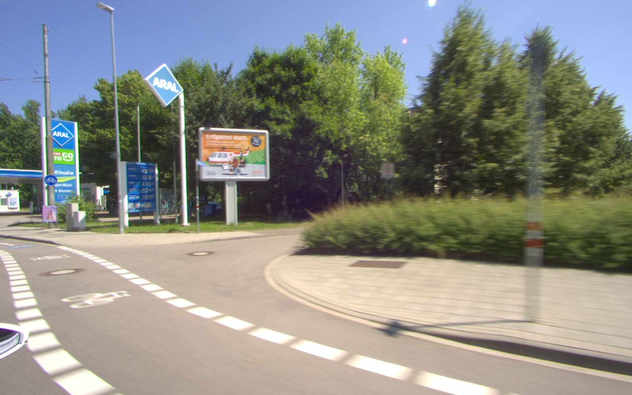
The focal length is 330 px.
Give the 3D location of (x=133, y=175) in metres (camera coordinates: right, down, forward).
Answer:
(-9.87, -1.12, 17.60)

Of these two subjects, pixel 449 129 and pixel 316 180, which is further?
pixel 316 180

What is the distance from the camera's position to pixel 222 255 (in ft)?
31.7

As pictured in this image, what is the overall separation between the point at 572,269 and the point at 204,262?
27.0ft

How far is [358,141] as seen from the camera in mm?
22976

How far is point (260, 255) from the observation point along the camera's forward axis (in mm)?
9800

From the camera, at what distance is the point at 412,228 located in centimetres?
799

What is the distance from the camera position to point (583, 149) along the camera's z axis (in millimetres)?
16110

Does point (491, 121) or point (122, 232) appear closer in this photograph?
point (491, 121)

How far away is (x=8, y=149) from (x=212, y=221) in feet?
229

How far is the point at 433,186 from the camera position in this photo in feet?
41.8

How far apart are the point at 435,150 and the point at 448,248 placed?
4.95 meters

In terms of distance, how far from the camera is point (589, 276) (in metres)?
5.62

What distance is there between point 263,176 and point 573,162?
1589 cm

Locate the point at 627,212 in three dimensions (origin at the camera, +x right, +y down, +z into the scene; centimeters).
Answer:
(603, 28, 628)

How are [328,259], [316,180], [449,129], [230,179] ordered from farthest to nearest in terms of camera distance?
1. [316,180]
2. [230,179]
3. [449,129]
4. [328,259]

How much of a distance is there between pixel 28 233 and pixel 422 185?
18.7m

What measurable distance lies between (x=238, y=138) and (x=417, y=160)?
10.2 meters

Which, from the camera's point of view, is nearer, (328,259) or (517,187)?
(328,259)

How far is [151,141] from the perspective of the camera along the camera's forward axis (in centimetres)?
2130

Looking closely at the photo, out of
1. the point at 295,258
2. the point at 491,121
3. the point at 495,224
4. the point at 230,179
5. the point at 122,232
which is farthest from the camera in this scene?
the point at 230,179

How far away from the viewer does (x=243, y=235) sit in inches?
595

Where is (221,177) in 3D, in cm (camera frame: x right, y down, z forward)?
(-536, -111, 1849)
